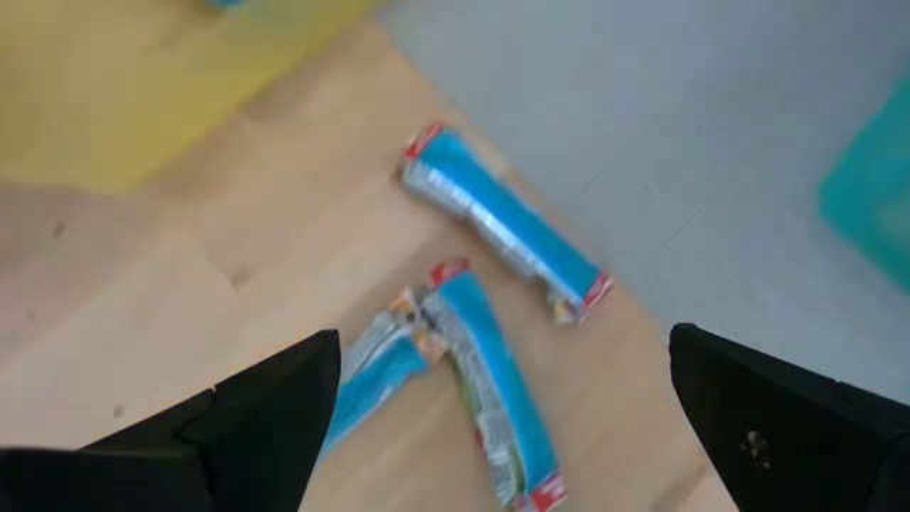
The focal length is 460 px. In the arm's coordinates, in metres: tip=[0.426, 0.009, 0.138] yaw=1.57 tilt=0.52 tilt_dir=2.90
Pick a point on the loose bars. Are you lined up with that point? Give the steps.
Loose bars: at (496, 243)
Spot straight below the gripper: (449, 335)
Gap right in the picture: about 0.024 m
Gap up in the picture: about 0.045 m
Picture right, in the arm's axes = (cos(yaw), sin(yaw)) = (cos(1.57), sin(1.57)) = (0.001, 1.000)
Picture up, in the arm's axes = (-sin(yaw), cos(yaw)) = (-1.000, 0.001)
Move = gap right * picture right + gap up * picture up = 0.024 * (0.001, 1.000) + 0.045 * (-1.000, 0.001) = (-0.045, 0.024) m
New position = tip + move = (0.426, 0.009) + (-0.045, 0.024) = (0.381, 0.033) m
Length of the move = sqrt((-0.045)^2 + 0.024^2) = 0.051 m
Lined up (within 0.02 m)? 0.051 >= 0.02, so no
